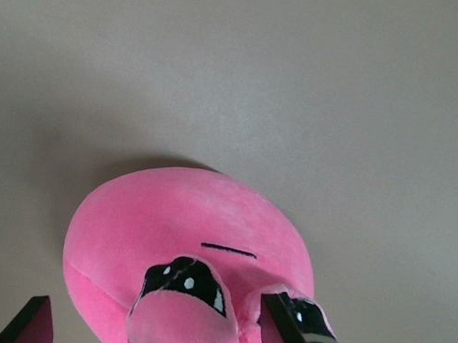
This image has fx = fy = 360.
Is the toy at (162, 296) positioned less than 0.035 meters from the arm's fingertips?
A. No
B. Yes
B

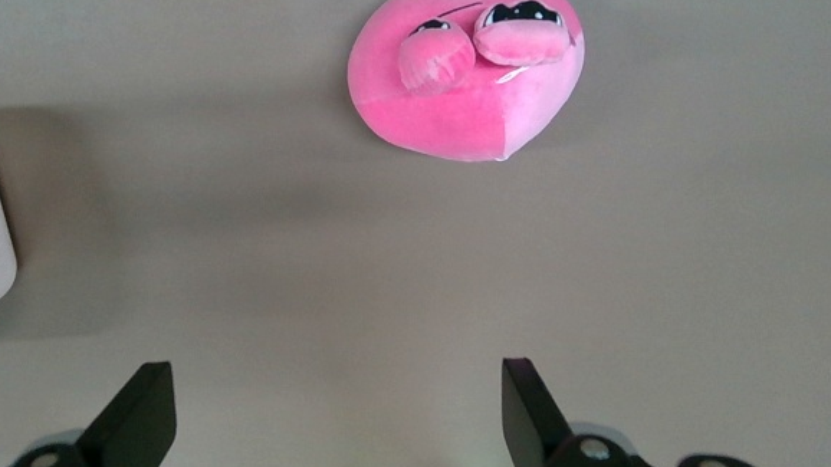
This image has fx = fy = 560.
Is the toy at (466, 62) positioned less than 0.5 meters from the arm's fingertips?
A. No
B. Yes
B

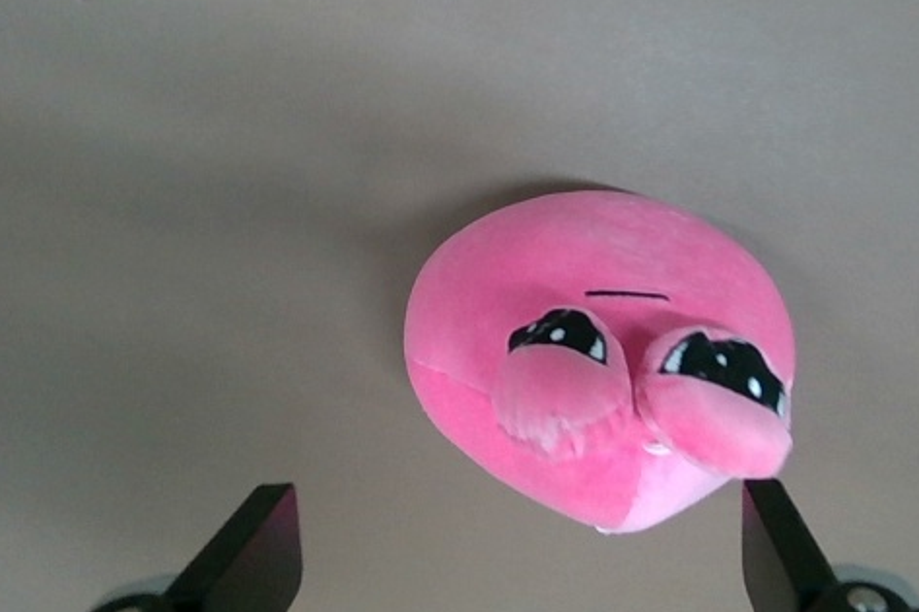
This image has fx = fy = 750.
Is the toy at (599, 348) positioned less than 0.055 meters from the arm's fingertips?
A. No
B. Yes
A

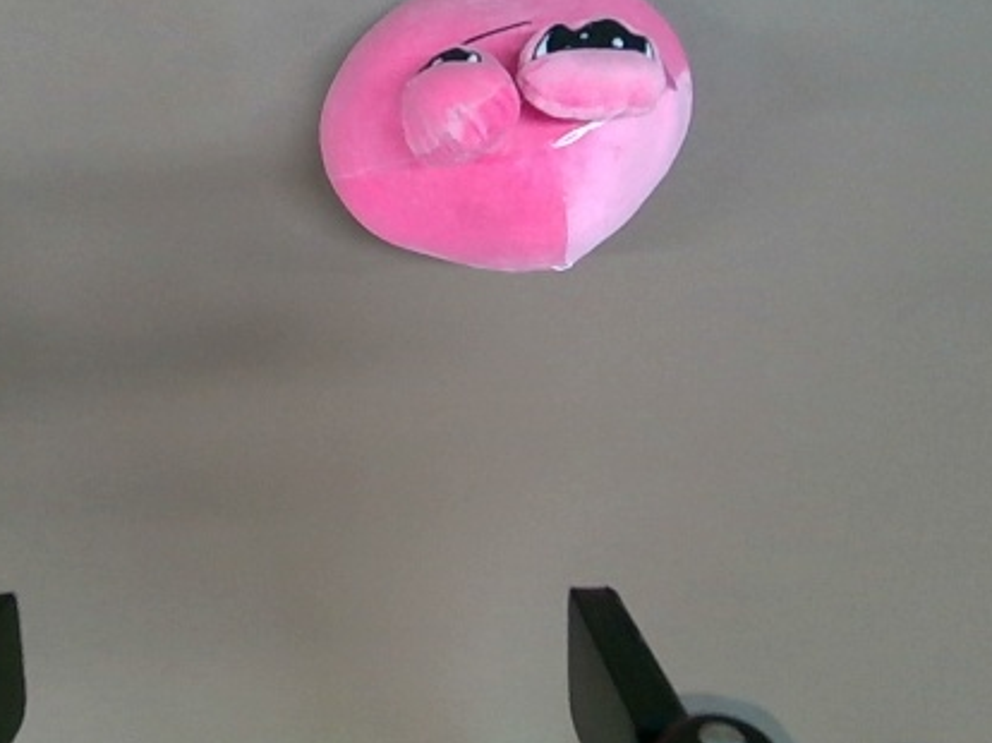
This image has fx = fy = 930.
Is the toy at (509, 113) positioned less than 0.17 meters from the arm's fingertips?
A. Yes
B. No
B

